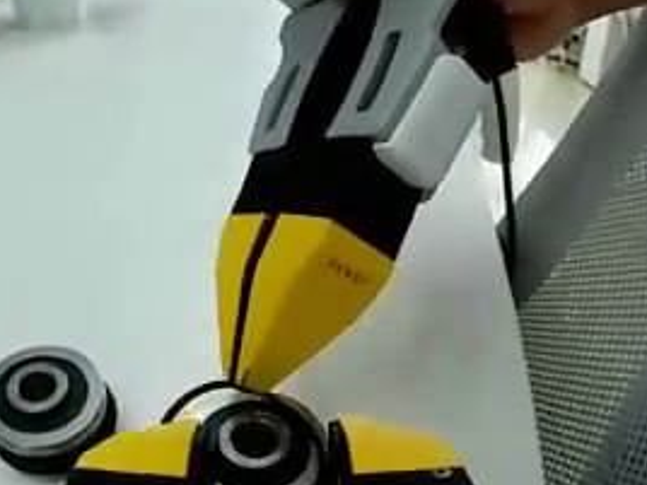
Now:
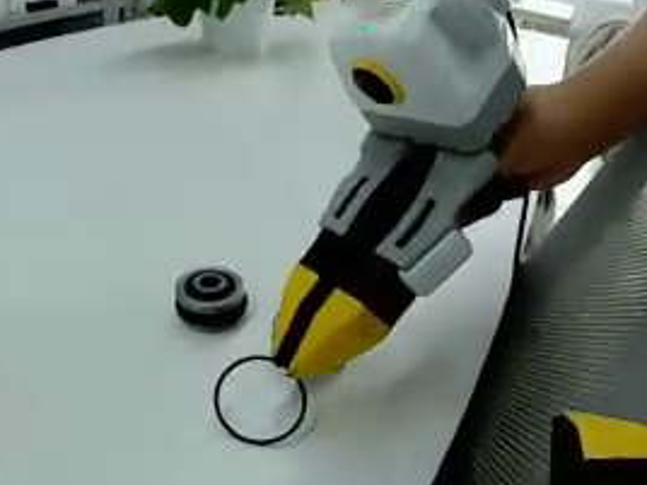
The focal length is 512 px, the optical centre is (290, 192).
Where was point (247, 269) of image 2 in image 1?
[100, 331]
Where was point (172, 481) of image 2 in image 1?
out of view
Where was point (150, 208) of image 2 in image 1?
out of view
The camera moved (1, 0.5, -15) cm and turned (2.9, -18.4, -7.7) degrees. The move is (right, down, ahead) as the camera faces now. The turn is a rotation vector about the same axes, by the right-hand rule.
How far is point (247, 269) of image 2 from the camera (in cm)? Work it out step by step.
Match in image 1: (100, 331)
Lens distortion: too large to triangulate
Estimated depth: about 34.7 cm
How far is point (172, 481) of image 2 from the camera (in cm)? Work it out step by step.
Match in image 1: out of view, so can't triangulate
Estimated depth: about 19.6 cm
